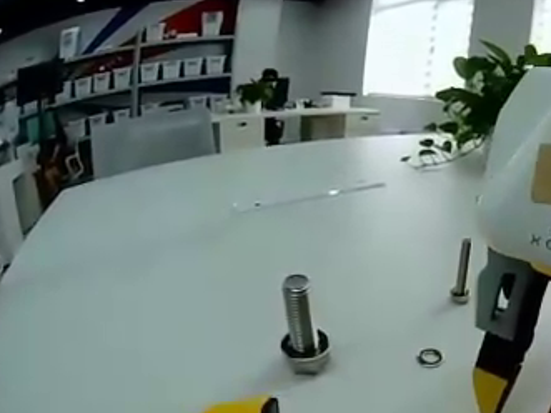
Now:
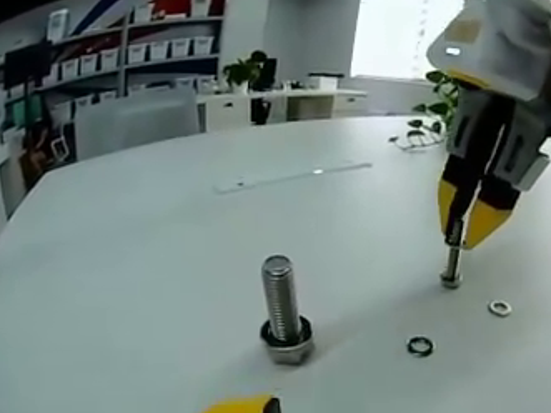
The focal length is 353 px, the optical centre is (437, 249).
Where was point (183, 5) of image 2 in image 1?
[194, 25]
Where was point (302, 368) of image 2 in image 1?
[318, 378]
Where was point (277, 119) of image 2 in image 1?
[291, 138]
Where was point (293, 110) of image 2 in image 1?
[307, 129]
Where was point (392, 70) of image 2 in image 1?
[404, 88]
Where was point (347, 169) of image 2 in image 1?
[361, 189]
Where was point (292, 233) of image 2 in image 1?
[310, 253]
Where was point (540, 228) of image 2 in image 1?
hidden
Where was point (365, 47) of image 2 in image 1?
[376, 65]
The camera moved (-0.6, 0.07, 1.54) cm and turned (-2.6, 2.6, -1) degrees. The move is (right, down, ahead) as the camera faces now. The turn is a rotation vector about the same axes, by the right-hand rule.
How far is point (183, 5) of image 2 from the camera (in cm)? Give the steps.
Same point in image 1: (194, 25)
Lens distortion: too large to triangulate
Estimated depth ≈ 313.7 cm
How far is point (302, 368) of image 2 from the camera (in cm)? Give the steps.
Same point in image 1: (318, 378)
Lens distortion: too large to triangulate
Estimated depth ≈ 20.3 cm
